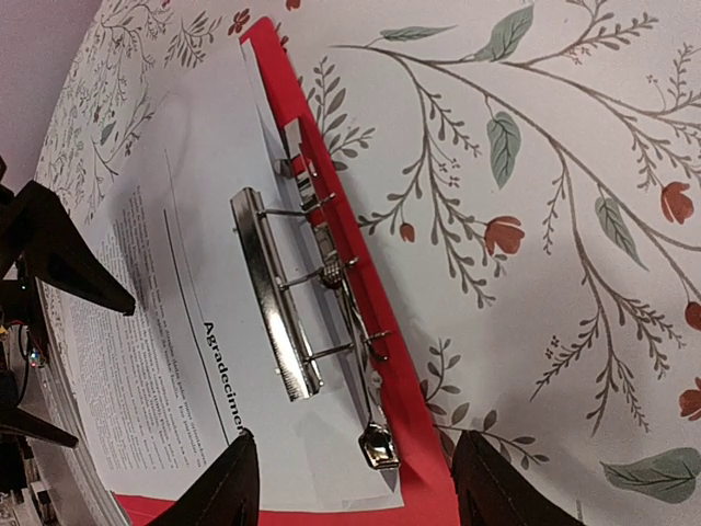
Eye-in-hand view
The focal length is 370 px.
closer to camera (the spot at pixel <297, 363> vs the spot at pixel <237, 304>) ... The spot at pixel <297, 363>.
the spot at pixel <249, 421> depth ... 139 millimetres.
camera-to-spot at pixel <254, 70> distance ... 153 millimetres.
the spot at pixel <46, 203> distance to camera ... 141 millimetres.
depth to the spot at pixel <242, 365> ... 140 millimetres.
direct distance the spot at pixel <69, 232>–the spot at pixel <254, 70> ... 121 millimetres.
